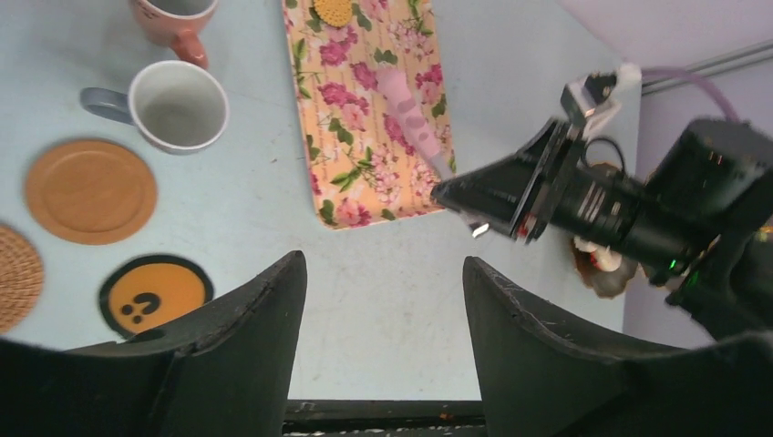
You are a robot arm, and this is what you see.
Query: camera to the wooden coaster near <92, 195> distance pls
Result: It's roughly 32.9cm from the lens.
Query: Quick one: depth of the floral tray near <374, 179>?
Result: Depth: 48.5cm.
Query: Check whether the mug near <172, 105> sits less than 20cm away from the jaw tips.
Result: no
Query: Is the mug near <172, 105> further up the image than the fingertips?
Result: Yes.
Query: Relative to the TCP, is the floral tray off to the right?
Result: no
